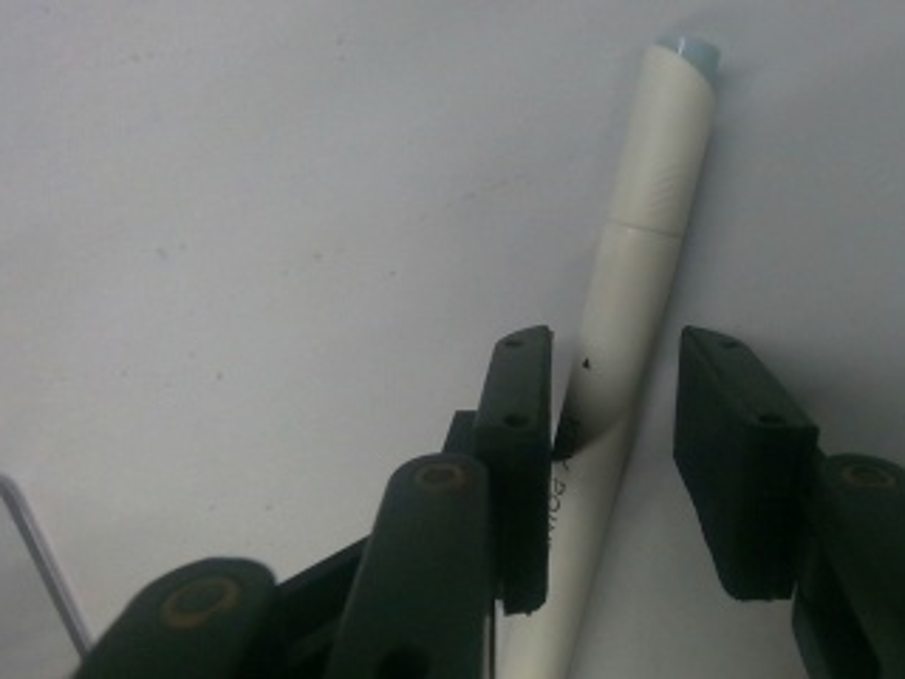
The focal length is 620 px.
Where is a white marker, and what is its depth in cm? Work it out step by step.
Location: (674, 91)
Edges: (577, 353), (643, 369)
Size in the image = sqrt((643 - 577)^2 + (369 - 353)^2) = 68 px
True size ≈ 1.1 cm
Distance from the camera = focal length * true size / size in the image = 620 * 1.1 / 68 = 10.0 cm
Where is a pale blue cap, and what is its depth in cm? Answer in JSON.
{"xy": [699, 52], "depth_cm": 9.2}
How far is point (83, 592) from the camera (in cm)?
15.7
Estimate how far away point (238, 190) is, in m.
0.124
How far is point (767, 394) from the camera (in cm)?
7.4
